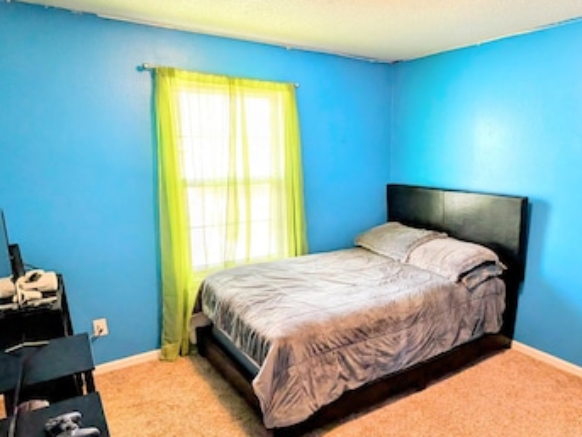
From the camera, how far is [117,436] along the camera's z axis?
238 centimetres

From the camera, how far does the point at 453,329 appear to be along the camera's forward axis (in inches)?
105

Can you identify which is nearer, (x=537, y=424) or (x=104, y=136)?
(x=537, y=424)

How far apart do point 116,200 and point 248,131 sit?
110 centimetres

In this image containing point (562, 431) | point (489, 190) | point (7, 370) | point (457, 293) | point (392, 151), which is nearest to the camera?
point (7, 370)

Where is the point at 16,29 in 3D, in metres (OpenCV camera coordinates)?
(-1.55, -1.08, 2.82)

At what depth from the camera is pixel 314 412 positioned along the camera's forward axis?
7.12 ft

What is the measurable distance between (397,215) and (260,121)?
1635mm

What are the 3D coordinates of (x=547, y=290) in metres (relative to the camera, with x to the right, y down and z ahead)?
(1.91, 0.54, 2.79)

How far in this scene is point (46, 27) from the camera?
9.45 feet

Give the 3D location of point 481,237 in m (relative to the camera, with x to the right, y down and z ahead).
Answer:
(1.57, 0.17, 3.19)

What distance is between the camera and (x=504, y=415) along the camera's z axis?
220 centimetres

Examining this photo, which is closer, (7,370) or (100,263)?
(7,370)

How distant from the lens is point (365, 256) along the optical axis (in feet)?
11.8

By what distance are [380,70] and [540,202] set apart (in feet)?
6.73

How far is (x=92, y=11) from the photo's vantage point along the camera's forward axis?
9.61 ft

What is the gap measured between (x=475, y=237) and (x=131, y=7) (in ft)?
9.42

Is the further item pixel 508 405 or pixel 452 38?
pixel 452 38

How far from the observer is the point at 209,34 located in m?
3.29

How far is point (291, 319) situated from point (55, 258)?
5.55ft

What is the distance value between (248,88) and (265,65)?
10.6 inches

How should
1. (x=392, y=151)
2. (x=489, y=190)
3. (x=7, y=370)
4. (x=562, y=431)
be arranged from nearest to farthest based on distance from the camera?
(x=7, y=370) → (x=562, y=431) → (x=489, y=190) → (x=392, y=151)

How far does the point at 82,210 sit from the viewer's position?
9.99ft
